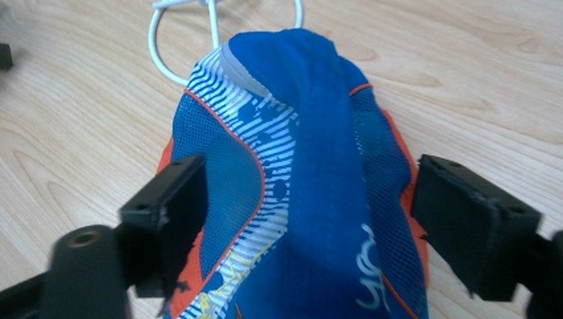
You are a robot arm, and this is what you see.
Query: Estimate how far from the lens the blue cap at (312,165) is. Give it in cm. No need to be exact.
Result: 9 cm.
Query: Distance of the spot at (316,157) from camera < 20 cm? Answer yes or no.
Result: Yes.
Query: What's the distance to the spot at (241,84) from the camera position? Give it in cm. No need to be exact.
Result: 15 cm.
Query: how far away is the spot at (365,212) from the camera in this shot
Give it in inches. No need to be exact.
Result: 4 in.
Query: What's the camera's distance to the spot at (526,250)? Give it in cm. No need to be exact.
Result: 6 cm.
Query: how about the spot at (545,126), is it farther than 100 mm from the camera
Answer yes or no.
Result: Yes.
